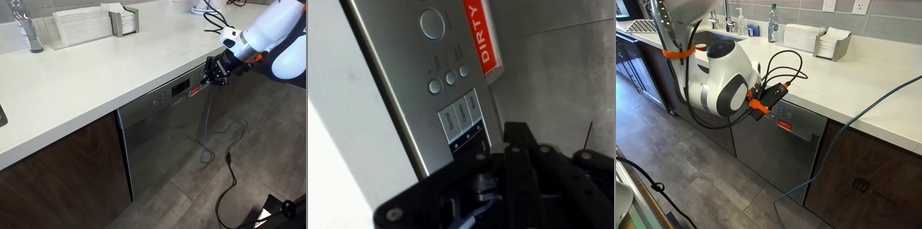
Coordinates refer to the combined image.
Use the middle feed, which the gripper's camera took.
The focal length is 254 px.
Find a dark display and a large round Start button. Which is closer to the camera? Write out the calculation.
Dark display: pixel (473, 141), depth ~ 22.2 cm
Large round Start button: pixel (432, 23), depth ~ 18.1 cm
Depths: 18.1 < 22.2
Closer to the camera: large round Start button
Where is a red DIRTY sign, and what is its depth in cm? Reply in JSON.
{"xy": [481, 32], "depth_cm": 24.5}
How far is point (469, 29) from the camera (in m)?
0.213
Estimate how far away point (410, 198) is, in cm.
9.3
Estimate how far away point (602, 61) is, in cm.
84.0
